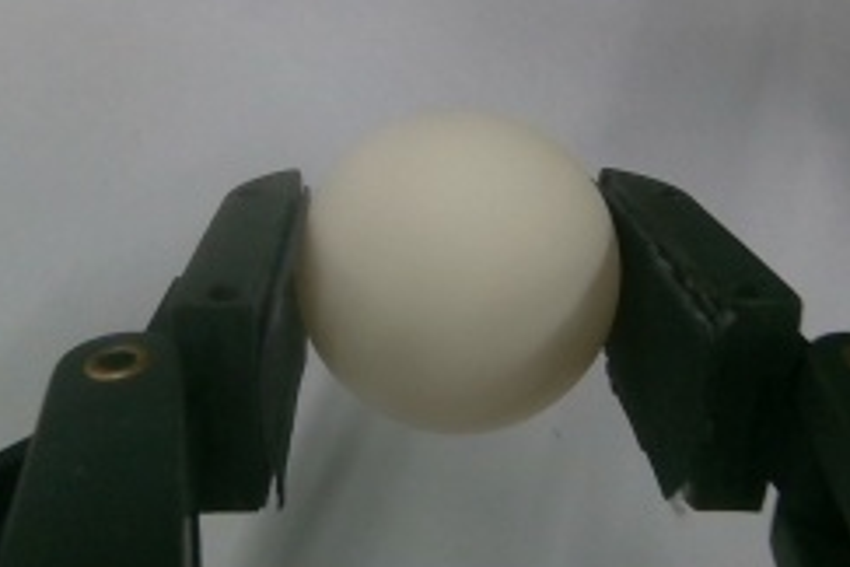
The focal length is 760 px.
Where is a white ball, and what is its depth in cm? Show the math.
Location: (459, 278)
Edges: (302, 273), (617, 273)
Size in pixels = 617 - 302 = 315 px
Actual size ≈ 3.2 cm
Distance from the camera = focal length × actual size / size in pixels = 760 × 3.2 / 315 = 7.7 cm
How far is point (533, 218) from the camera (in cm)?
7.2
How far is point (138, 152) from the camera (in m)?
0.167
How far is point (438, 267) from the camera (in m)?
0.071
